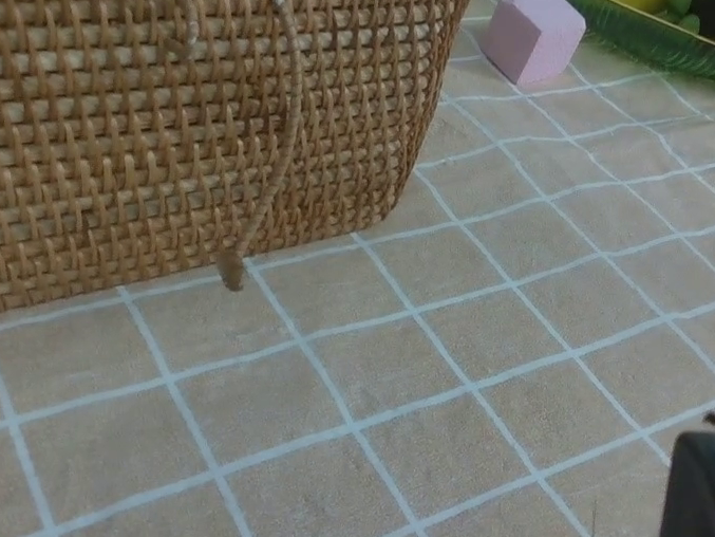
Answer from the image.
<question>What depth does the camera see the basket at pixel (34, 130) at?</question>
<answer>10.8 inches</answer>
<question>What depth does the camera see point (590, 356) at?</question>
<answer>13.9 inches</answer>
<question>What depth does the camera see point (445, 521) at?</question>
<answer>11.3 inches</answer>
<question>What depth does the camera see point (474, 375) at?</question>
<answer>13.1 inches</answer>
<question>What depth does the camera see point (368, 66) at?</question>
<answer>12.6 inches</answer>
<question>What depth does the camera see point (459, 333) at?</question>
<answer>13.7 inches</answer>
